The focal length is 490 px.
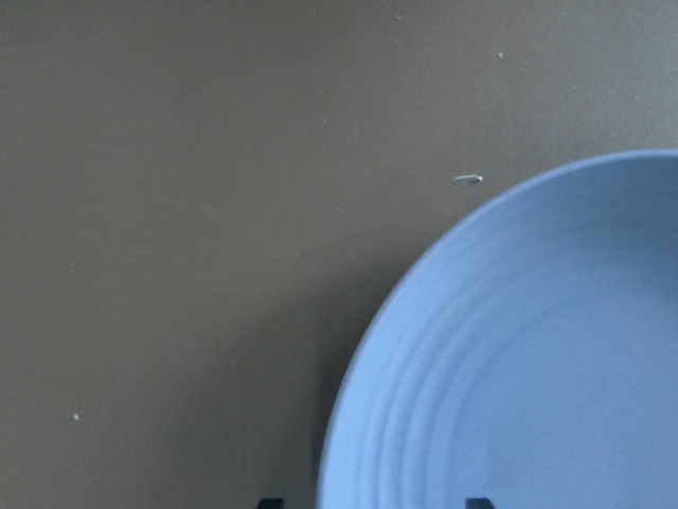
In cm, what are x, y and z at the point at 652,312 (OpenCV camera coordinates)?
(11.3, 2.0, 17.8)

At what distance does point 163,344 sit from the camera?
170mm

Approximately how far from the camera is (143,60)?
0.582 feet

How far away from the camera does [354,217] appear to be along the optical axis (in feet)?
0.584

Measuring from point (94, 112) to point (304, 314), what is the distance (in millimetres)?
104

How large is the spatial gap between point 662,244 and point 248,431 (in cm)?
15.9

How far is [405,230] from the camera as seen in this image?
0.586 feet

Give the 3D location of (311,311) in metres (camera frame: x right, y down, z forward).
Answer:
(-0.010, 0.019, 0.174)

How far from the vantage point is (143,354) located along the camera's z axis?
170 mm

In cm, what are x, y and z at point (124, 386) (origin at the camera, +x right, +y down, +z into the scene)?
(-7.4, 4.5, 16.9)

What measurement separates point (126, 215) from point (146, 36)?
6.6cm

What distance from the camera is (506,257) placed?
0.166 m

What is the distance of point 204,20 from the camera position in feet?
0.590

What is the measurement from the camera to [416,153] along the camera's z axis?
18.1 centimetres

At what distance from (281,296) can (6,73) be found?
12.6 cm

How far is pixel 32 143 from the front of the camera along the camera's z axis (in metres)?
0.173

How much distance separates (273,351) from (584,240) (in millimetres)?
116

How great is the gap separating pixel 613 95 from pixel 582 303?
0.081 metres
